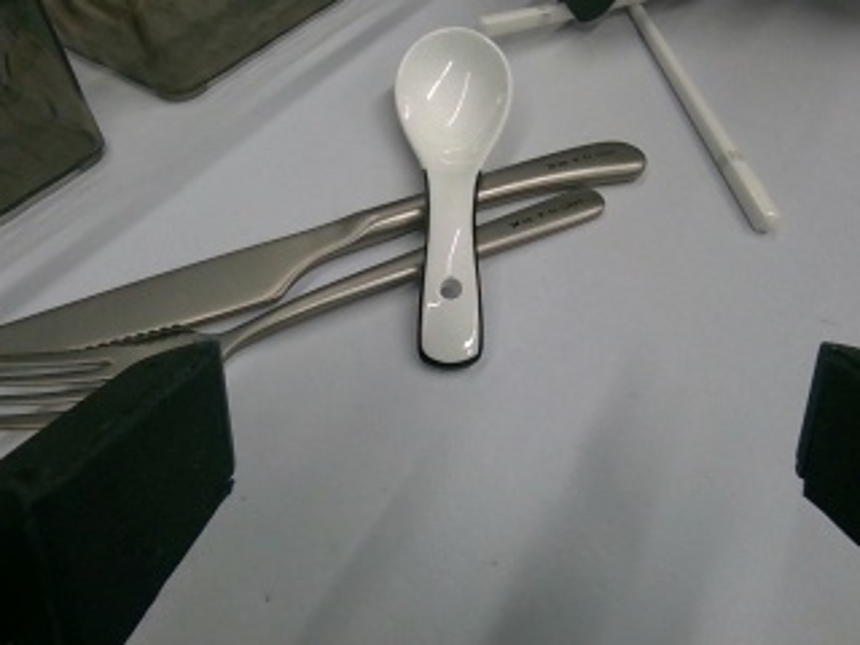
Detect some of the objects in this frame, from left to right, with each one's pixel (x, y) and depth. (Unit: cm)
- white ceramic spoon: [452, 87]; 21.1 cm
- white plastic stick: [751, 194]; 20.7 cm

